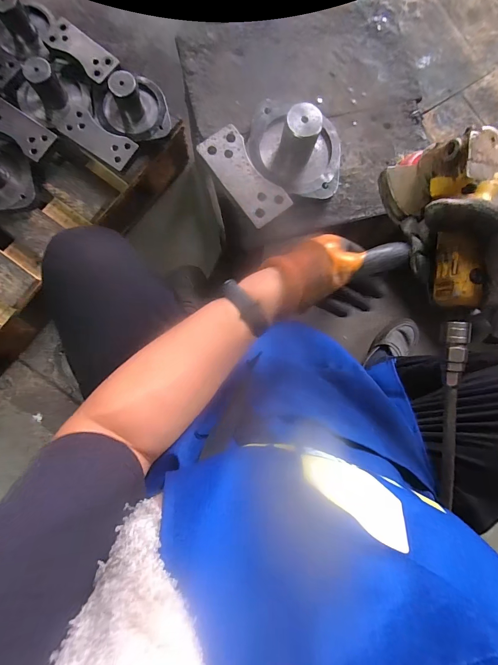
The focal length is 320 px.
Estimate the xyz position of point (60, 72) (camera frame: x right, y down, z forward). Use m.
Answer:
(-0.377, -0.521, 0.638)

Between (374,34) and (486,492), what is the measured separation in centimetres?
70.2

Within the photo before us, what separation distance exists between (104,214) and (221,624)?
706mm

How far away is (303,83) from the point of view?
1.704ft

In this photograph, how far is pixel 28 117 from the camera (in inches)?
23.72

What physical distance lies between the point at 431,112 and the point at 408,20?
230 millimetres

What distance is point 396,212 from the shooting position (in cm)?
36.1

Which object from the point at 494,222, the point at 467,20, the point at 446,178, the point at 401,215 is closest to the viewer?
the point at 494,222

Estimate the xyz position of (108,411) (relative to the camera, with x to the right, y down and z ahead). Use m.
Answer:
(-0.114, 0.064, 0.258)

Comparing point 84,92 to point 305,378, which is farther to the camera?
point 84,92

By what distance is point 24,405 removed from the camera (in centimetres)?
75.5

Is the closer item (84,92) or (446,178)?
(446,178)

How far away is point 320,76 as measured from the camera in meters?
0.523

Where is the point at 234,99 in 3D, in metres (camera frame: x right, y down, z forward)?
(-0.023, -0.365, 0.499)

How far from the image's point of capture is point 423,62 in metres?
0.766

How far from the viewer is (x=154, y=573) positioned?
12.6cm

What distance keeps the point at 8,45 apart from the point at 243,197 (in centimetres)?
68.4

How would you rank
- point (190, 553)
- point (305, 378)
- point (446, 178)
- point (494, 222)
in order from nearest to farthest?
point (190, 553) < point (494, 222) < point (446, 178) < point (305, 378)

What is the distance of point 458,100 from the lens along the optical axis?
0.765 meters

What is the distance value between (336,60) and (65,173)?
1.802 feet

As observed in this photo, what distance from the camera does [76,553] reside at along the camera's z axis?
0.166 m

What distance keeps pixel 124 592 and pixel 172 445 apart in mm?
192
